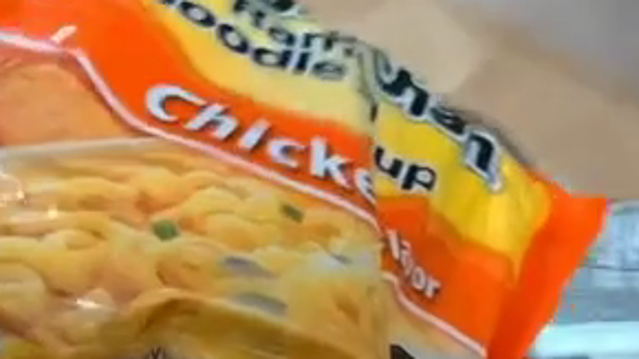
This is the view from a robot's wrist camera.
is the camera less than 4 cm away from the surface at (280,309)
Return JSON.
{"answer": false}

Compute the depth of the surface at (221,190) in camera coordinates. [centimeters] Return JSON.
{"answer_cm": 9.5}

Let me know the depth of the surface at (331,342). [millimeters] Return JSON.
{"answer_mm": 85}

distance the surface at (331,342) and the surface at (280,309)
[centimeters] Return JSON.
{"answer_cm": 0.7}

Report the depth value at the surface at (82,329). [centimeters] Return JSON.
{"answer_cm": 8.1}

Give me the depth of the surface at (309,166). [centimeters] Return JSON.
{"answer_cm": 10.1}

